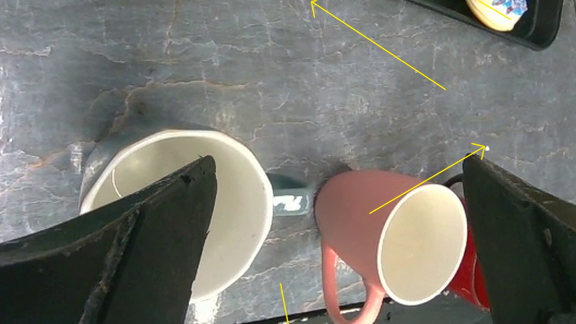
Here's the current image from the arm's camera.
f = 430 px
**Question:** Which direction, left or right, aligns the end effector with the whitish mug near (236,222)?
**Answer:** Left.

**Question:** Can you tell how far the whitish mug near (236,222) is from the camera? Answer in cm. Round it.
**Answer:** 22 cm.

